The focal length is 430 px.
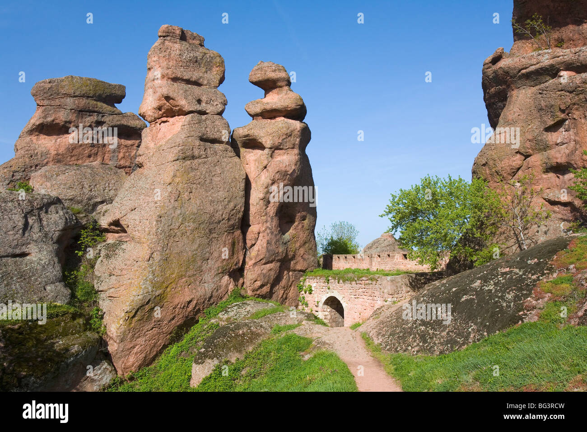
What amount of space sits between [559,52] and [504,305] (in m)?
15.2

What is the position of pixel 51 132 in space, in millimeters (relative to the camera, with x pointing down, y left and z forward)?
(-4169, 12058, 21625)

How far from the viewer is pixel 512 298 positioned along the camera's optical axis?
1193 cm

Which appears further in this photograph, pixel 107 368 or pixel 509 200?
pixel 509 200

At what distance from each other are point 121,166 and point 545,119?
21.4 meters

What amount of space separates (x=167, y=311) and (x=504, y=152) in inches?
700

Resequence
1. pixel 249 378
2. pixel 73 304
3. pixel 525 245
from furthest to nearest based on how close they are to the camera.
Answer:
pixel 525 245 → pixel 73 304 → pixel 249 378

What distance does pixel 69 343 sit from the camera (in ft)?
47.3

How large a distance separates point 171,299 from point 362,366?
317 inches

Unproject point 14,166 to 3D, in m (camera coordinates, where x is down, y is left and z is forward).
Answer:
(-2.28, 12.97, 20.20)

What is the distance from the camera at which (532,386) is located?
8109 millimetres

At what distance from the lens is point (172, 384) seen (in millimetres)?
14883

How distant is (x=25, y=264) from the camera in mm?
15578

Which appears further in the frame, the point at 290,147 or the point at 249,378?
the point at 290,147

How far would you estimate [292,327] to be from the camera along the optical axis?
1598cm

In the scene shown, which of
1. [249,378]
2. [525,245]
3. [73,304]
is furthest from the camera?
[525,245]

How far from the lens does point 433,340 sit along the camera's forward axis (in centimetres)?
1249

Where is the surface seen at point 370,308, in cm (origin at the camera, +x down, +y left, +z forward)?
(409, -339, 1925)

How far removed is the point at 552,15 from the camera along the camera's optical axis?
23156mm

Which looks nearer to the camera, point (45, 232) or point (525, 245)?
point (45, 232)

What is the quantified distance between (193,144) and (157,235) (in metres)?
4.43

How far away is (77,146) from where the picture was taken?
71.5ft

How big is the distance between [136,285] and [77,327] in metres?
2.38
